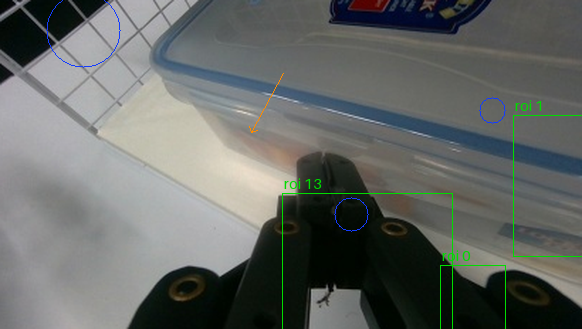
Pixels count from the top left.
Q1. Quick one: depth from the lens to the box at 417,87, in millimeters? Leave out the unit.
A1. 85

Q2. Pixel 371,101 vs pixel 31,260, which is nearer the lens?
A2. pixel 371,101

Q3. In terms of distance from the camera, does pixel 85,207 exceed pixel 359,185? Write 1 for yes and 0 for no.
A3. 1

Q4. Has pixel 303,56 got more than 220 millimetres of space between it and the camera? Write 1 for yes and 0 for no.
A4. 0

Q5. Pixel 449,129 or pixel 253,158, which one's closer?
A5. pixel 449,129

